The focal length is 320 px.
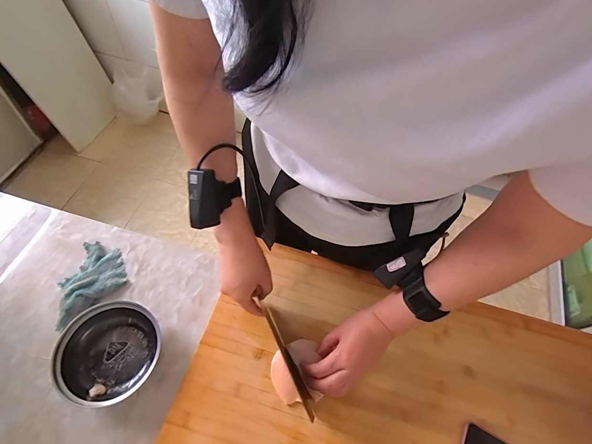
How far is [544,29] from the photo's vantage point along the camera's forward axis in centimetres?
14.7

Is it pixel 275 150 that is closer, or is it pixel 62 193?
pixel 275 150

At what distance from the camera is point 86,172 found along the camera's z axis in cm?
167.1

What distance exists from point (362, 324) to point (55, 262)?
0.552 m

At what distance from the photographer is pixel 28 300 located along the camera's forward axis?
0.547 metres

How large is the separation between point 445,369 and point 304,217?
1.196 ft

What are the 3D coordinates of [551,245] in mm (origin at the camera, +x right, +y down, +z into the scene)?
(235, 22, 296)

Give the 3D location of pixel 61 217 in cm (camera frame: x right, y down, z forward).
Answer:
(-46.1, -0.8, 63.4)

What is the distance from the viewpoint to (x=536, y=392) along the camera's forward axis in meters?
0.535

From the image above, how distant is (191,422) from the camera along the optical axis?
18.12 inches

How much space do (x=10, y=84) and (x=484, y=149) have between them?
7.181 ft

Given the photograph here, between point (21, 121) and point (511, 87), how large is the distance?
2371mm

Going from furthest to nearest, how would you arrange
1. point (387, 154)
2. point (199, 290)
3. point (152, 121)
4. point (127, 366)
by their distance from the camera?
1. point (152, 121)
2. point (199, 290)
3. point (127, 366)
4. point (387, 154)

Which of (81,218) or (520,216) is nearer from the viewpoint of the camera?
(520,216)

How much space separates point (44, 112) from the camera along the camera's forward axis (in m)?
1.796

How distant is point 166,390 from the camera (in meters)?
0.493

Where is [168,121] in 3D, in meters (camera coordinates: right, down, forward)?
(-0.728, -0.578, 1.843)

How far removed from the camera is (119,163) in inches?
67.26

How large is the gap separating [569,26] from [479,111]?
4.9cm

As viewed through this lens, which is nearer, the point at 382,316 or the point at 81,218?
the point at 382,316

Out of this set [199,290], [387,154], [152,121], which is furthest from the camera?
[152,121]

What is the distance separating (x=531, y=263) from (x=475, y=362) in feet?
1.066

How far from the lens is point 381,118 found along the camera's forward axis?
208mm
